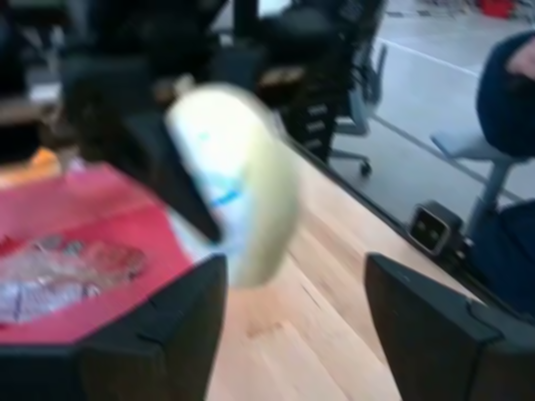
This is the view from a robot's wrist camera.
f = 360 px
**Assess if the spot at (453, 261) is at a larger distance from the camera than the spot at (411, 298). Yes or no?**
yes

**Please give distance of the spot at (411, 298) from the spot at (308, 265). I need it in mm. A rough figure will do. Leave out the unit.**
320

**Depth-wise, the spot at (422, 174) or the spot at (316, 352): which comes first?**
spot at (316, 352)

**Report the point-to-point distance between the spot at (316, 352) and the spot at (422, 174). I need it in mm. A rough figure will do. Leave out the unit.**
1985

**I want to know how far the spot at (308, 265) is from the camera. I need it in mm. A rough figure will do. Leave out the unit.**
396

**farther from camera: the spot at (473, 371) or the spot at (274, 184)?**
spot at (274, 184)

